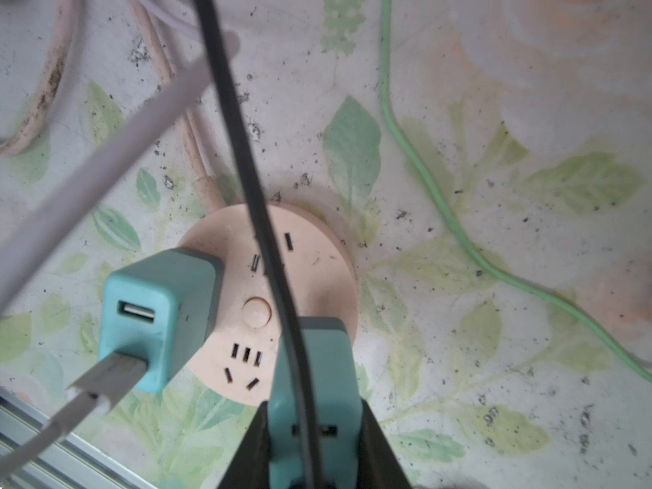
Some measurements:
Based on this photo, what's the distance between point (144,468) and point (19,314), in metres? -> Close to 0.135 metres.
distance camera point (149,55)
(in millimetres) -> About 146 millimetres.
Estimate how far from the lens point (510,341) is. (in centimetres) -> 15.8 centimetres, roughly.
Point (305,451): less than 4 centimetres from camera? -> no
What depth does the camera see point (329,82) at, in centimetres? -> It's 14.4 centimetres away.
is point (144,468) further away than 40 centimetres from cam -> no
